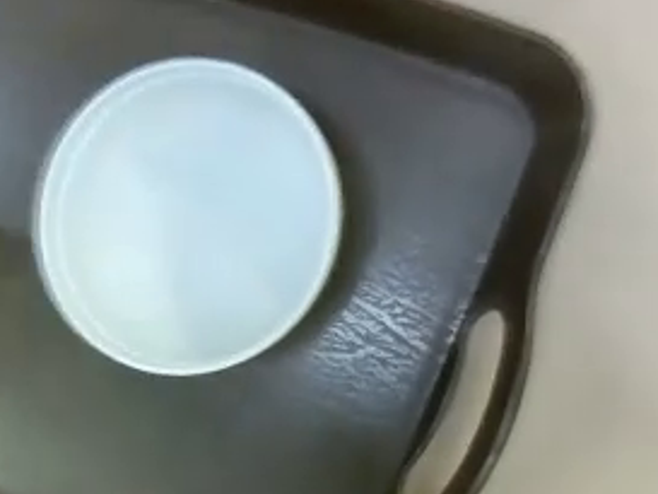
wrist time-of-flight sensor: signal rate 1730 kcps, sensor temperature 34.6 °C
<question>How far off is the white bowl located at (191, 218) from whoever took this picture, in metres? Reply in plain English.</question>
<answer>Measured from the camera, the white bowl located at (191, 218) is 0.352 m away.</answer>
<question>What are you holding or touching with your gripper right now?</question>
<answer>Nothing that can be seen; no gripper is in view.</answer>
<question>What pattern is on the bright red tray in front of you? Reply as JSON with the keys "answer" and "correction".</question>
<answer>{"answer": null, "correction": "The tray is dark brown or grey, not bright red, and has no printed pattern in view."}</answer>
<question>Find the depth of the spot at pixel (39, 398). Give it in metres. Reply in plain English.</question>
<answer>The distance from the camera to the spot at pixel (39, 398) is 0.370 m.</answer>
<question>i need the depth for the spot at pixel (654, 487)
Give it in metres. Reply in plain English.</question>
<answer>Relative to the camera, the spot at pixel (654, 487) sits at a depth of 0.315 m.</answer>
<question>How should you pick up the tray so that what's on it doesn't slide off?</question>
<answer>Grip its handles and keep it level.</answer>
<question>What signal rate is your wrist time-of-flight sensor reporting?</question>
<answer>1730 kcps</answer>
